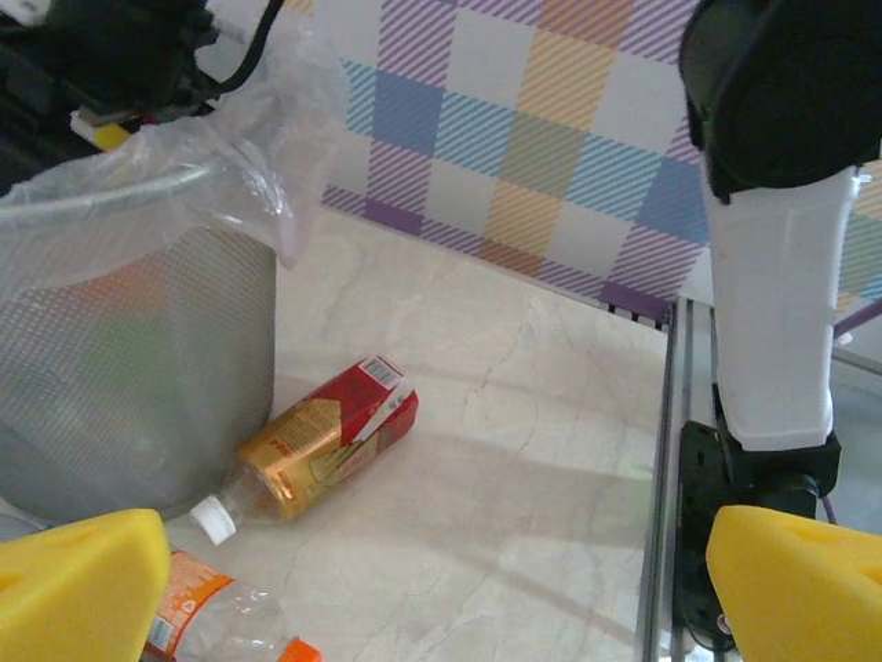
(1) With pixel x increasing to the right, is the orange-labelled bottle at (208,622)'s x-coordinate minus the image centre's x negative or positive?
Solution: Negative.
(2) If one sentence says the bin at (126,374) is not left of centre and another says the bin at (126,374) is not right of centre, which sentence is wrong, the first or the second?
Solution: The first.
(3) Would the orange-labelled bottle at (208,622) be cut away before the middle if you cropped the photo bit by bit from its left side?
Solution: Yes.
